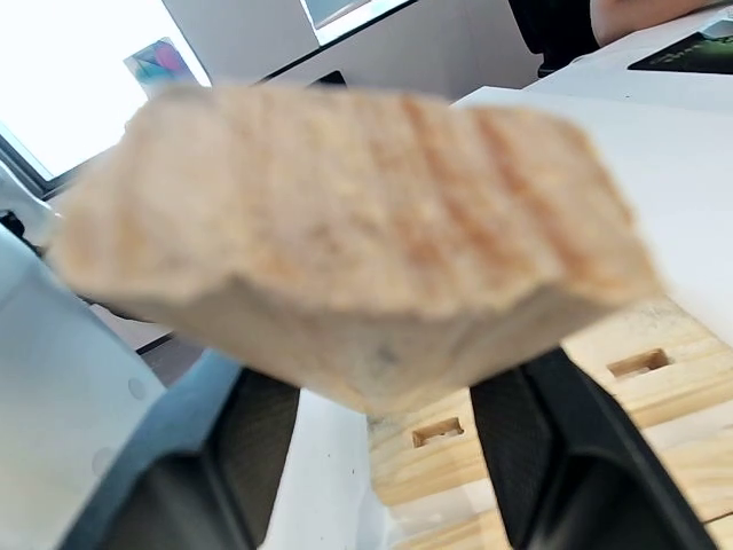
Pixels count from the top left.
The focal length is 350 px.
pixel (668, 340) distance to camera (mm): 226
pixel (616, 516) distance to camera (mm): 53
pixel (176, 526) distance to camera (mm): 56
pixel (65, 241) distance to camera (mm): 44
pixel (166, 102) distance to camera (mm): 53
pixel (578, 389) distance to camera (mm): 62
